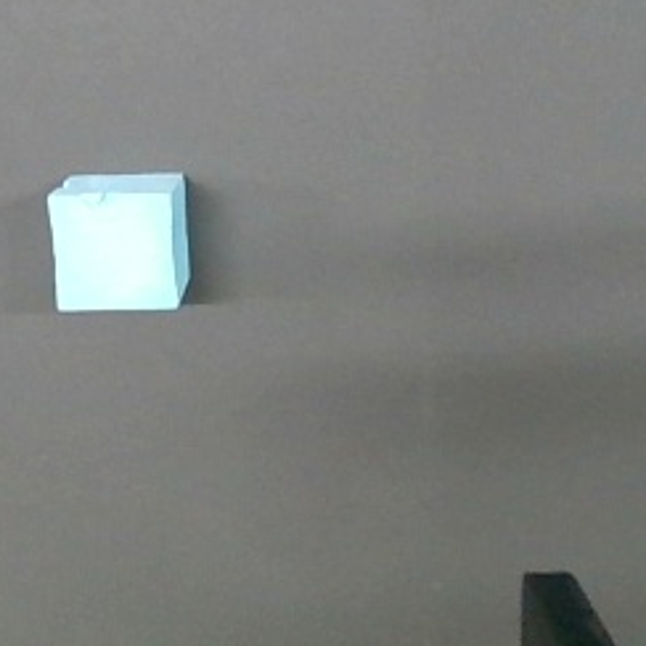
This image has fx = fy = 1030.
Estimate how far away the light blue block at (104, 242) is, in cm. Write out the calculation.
True size ≈ 6.6 cm
Edges: (55, 244), (187, 240)
Size in pixels = sqrt((187 - 55)^2 + (244 - 240)^2) = 132 px
Distance from the camera = focal length * true size / size in pixels = 1030 * 6.6 / 132 = 51.5 cm
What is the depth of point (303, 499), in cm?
60.1
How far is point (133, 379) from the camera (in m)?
0.584
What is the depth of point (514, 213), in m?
0.559
